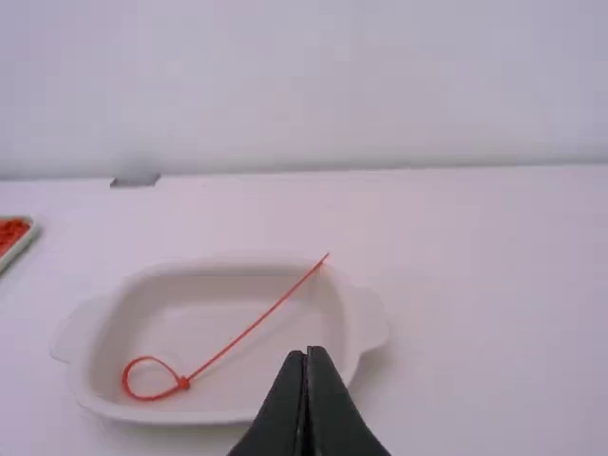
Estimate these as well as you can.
From the viewpoint of this photo, the spot at <152, 259> is 40 centimeters away.
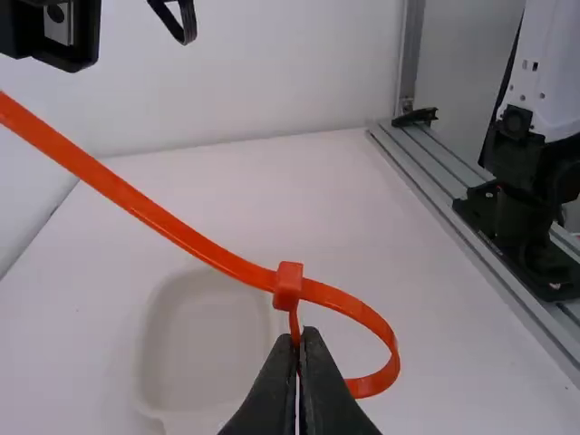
From the viewpoint of this photo, the spot at <40, 253> is 57 centimeters away.
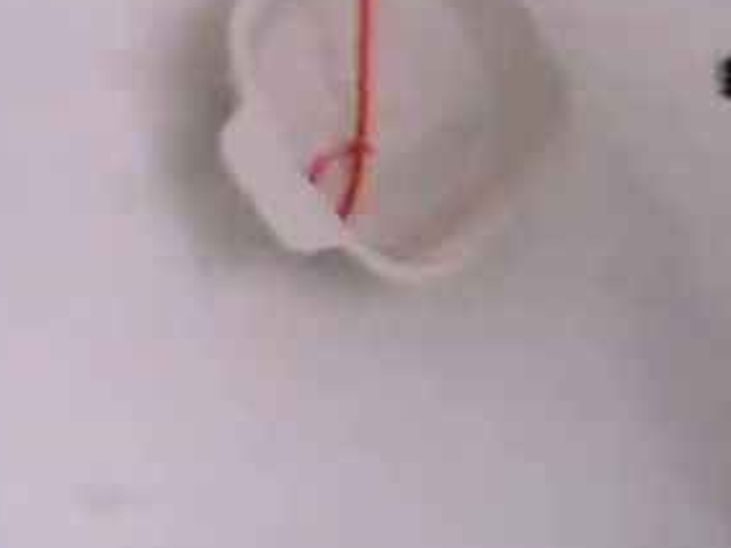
From the viewpoint of this photo, the spot at <608, 223> is 55 centimeters away.
